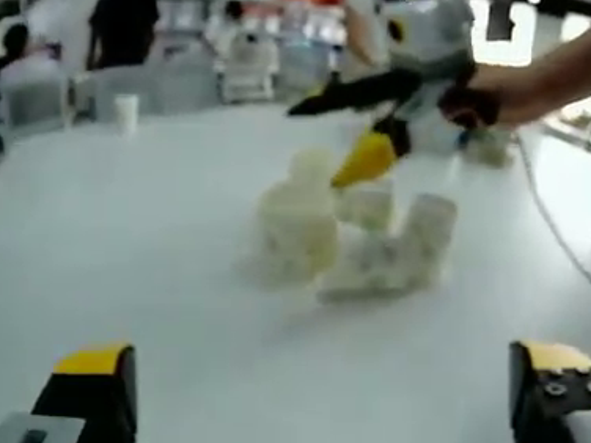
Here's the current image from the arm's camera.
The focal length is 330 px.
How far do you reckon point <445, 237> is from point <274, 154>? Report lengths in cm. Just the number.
45.2
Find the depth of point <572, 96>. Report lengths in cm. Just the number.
21.3
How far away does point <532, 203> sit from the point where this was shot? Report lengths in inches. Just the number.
23.2
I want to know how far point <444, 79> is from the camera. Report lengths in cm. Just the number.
24.6
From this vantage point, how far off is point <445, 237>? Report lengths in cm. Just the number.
33.2
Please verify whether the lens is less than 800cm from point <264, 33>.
Yep
